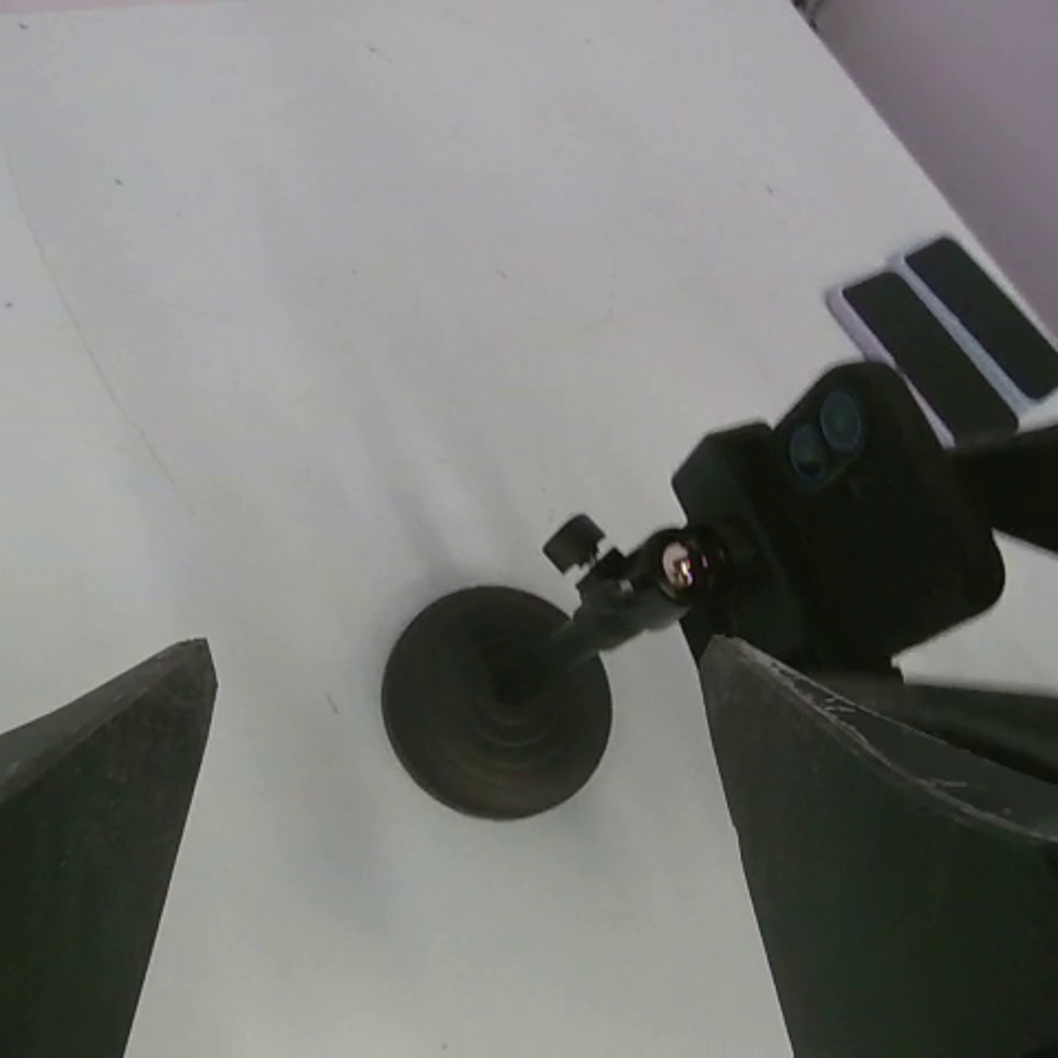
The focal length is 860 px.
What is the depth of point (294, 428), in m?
0.449
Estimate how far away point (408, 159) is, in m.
0.552
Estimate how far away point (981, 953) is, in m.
0.068
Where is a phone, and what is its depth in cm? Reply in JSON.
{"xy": [940, 270], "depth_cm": 63.9}
